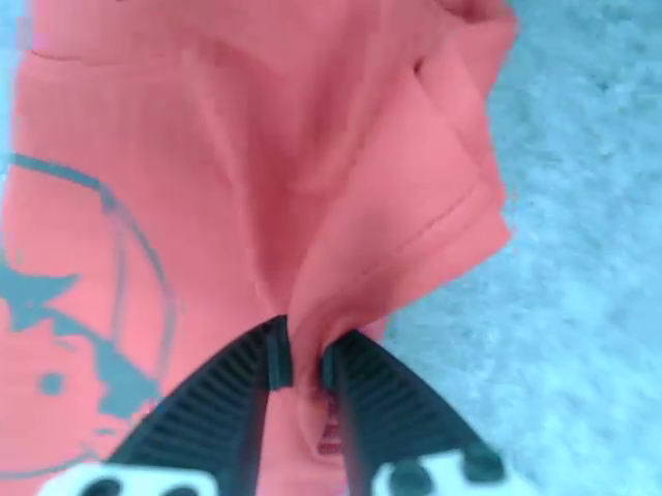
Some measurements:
further back: the spot at pixel (358,128) or the spot at pixel (67,437): the spot at pixel (67,437)
sensor-to-spot at pixel (393,475) distance: 74 millimetres
the spot at pixel (443,469) distance to camera: 75 millimetres
Euclidean distance the spot at pixel (443,469) to the spot at pixel (571,362): 106 millimetres
depth at the spot at pixel (499,380): 164 millimetres
direct distance the spot at pixel (393,475)–the spot at pixel (358,128): 94 millimetres
the spot at pixel (571,362) camera distance: 159 millimetres
the spot at pixel (499,380) to the spot at pixel (12,78) straight line: 191 millimetres
